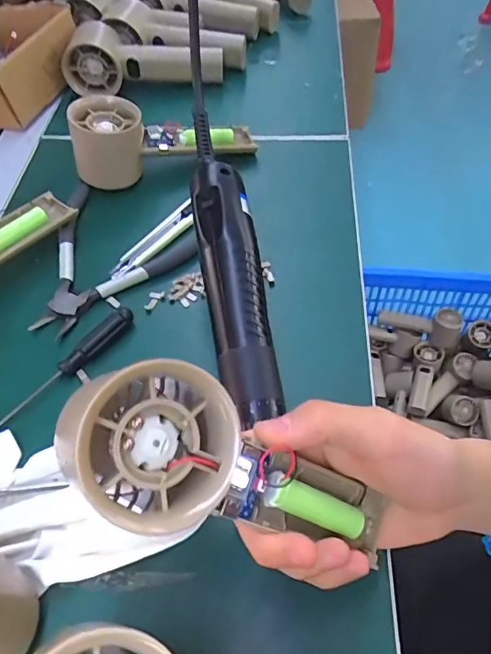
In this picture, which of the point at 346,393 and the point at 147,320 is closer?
the point at 147,320

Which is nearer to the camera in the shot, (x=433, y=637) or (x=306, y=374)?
(x=433, y=637)

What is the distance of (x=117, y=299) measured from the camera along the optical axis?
1.186 feet

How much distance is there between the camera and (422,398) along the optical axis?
2.943ft

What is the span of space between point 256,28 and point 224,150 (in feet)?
0.695

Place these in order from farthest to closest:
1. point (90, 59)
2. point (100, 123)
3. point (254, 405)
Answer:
point (90, 59), point (100, 123), point (254, 405)

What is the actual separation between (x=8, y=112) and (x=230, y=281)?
0.323 metres

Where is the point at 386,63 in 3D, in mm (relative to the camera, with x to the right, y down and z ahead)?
(510, -954, 1770)

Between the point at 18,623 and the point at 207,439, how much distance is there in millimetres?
132

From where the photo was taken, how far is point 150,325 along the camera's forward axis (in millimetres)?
358

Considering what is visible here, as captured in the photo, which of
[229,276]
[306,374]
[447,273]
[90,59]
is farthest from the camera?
[447,273]

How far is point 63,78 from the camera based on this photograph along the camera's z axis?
0.501 m

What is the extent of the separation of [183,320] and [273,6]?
422 mm

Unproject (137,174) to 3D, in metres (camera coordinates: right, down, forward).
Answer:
(-0.093, -0.131, 0.428)

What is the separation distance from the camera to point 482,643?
33.7cm

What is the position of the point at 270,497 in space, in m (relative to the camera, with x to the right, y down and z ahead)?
(0.011, 0.073, 0.210)

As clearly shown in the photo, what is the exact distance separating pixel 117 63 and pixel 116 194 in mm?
152

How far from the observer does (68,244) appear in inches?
15.18

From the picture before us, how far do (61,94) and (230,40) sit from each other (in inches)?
7.13

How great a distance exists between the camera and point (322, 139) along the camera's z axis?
461 mm

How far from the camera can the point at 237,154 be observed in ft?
1.478

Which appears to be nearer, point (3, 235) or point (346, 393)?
point (3, 235)

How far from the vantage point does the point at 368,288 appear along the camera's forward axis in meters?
0.935
